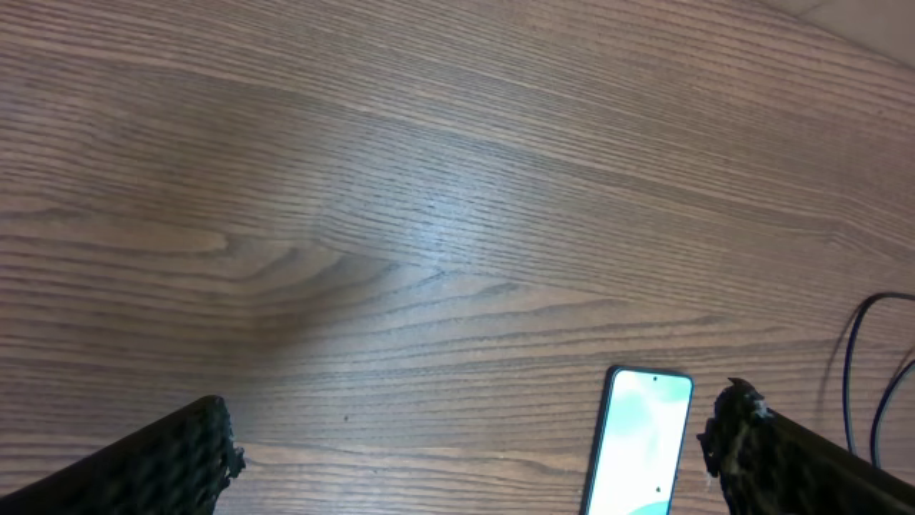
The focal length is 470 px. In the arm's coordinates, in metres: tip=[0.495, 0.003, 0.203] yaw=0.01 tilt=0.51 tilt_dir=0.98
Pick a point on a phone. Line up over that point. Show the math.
Phone: at (646, 401)
Where the gripper would land: (356, 298)
Gap right in the picture: about 0.216 m
Gap up in the picture: about -0.083 m
Picture right, in the arm's axes = (cos(yaw), sin(yaw)) = (cos(0.01), sin(0.01)) = (1.000, 0.010)
Picture up, in the arm's axes = (-sin(yaw), cos(yaw)) = (-0.010, 1.000)
Move = gap right * picture right + gap up * picture up = 0.216 * (1.000, 0.010) + (-0.083) * (-0.010, 1.000) = (0.217, -0.081) m
Target = tip + move = (0.495, 0.003) + (0.217, -0.081) = (0.712, -0.078) m
Length of the move = sqrt(0.217^2 + (-0.081)^2) = 0.232 m
Already lined up (within 0.02 m)? 0.232 >= 0.02, so no
